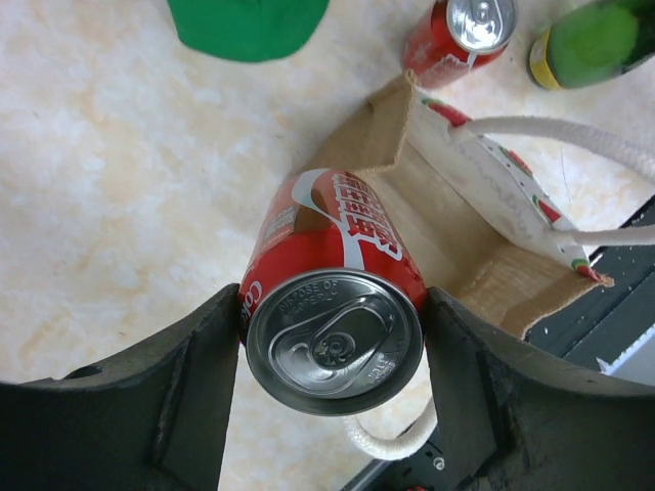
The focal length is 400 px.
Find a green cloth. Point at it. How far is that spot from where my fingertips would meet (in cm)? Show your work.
Where the fingertips would meet: at (335, 297), depth: about 14.9 cm
Green cloth: at (230, 30), depth: about 36.3 cm
Ahead = object depth - fingertip depth = 36.3 - 14.9 = 21.4 cm
Right of the fingertips: about -9.4 cm
Down from the fingertips: about -21.7 cm
Distance = sqrt(ahead^2 + right^2 + down^2) = sqrt(21.4^2 + (-9.4)^2 + (-21.7)^2) = 31.9 cm
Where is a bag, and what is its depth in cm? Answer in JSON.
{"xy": [487, 239], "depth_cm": 43.3}
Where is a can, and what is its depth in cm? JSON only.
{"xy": [333, 294], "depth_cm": 11.4}
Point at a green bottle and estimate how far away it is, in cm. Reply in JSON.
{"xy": [604, 40], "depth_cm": 31.1}
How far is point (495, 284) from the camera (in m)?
0.368
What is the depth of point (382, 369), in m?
0.126
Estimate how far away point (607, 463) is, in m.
0.051
